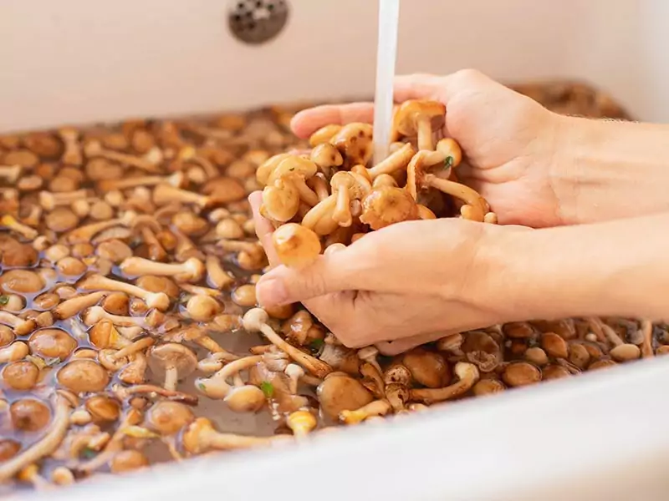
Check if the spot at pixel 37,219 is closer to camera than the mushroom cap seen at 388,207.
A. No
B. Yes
A.
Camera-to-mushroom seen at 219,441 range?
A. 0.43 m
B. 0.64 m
B.
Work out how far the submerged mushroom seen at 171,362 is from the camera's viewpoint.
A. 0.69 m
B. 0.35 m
A.
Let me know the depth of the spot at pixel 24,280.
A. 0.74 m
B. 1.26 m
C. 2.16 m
A.
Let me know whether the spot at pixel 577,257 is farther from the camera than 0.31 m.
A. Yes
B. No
A.
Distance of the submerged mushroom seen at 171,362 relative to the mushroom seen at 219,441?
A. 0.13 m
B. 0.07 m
B.
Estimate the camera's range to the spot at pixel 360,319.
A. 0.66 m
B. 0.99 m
A.
